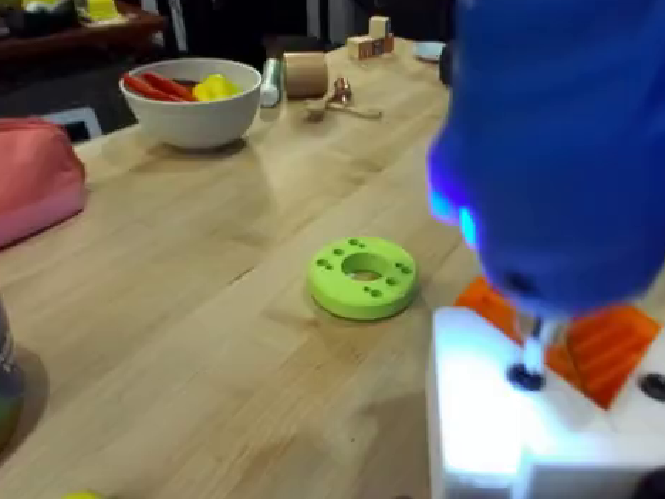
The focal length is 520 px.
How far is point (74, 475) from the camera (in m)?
0.289
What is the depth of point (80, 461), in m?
0.295
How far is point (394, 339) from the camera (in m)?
0.388
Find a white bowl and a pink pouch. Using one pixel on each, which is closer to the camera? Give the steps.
White bowl: pixel (203, 124), depth: about 56.1 cm
Pink pouch: pixel (20, 165), depth: about 44.5 cm
Compare the depths: 44.5 < 56.1
Closer to the camera: pink pouch
